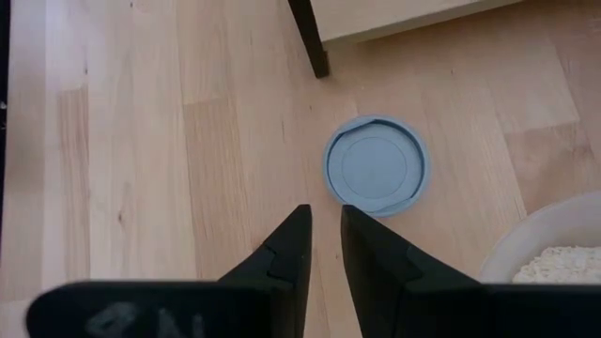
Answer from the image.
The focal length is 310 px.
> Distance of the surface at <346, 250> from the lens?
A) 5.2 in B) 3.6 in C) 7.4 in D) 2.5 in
B
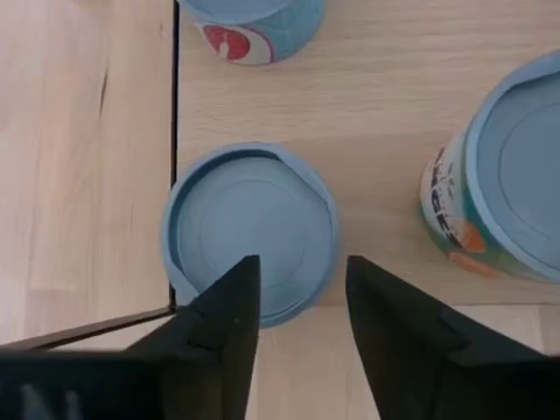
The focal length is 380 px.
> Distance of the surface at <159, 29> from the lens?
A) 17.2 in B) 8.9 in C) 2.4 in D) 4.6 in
B
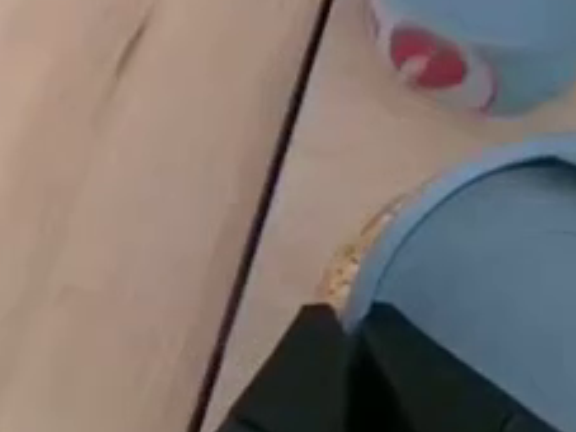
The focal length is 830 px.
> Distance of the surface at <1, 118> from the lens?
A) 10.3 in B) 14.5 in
A
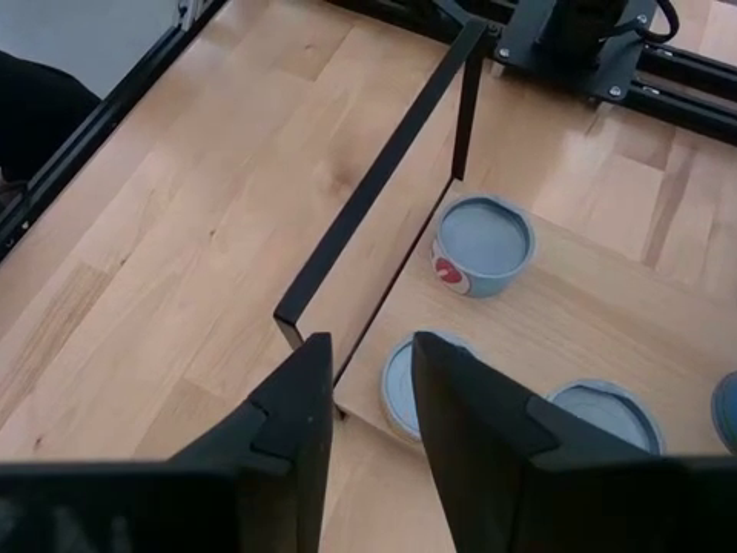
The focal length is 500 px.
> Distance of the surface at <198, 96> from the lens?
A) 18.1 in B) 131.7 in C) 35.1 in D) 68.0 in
A
